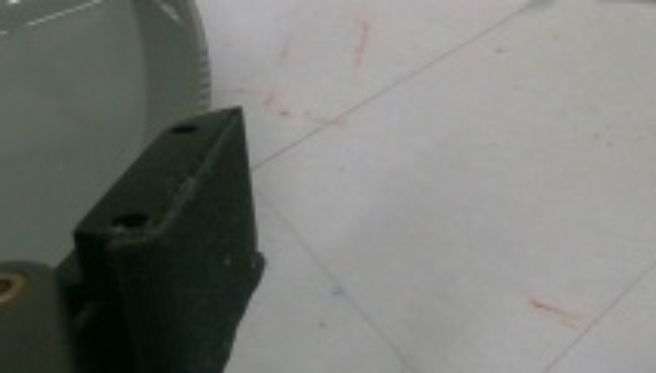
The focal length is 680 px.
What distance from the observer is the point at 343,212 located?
179 mm

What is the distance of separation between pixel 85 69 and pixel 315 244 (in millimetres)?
81

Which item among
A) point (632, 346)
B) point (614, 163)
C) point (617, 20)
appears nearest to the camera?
point (632, 346)

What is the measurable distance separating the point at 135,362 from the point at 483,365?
0.100 m

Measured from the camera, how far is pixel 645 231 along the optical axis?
0.179 metres

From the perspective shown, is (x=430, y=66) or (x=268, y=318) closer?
(x=268, y=318)

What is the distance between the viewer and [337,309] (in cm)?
16.8

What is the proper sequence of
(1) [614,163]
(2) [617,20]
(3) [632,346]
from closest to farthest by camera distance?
1. (3) [632,346]
2. (1) [614,163]
3. (2) [617,20]

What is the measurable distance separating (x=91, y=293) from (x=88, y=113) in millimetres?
118

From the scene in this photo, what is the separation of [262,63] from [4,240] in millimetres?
81

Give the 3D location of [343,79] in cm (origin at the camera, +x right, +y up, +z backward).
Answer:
(0.5, 3.1, -20.1)

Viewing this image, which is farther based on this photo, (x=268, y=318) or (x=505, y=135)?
(x=505, y=135)

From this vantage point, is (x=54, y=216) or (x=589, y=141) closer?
(x=54, y=216)

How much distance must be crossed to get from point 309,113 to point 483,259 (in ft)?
0.209

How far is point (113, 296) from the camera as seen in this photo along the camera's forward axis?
8.1 centimetres

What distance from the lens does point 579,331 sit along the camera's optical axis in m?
0.162

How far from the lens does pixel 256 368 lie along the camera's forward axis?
0.520 ft

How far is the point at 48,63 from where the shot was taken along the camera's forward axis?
7.78 inches

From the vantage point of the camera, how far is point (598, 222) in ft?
0.589

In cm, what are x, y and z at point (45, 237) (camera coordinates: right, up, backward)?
(-6.6, -1.2, -17.1)

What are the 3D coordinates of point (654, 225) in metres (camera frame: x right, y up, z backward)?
(0.093, -0.011, -0.180)

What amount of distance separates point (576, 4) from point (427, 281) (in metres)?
0.120

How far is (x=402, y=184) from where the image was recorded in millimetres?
183
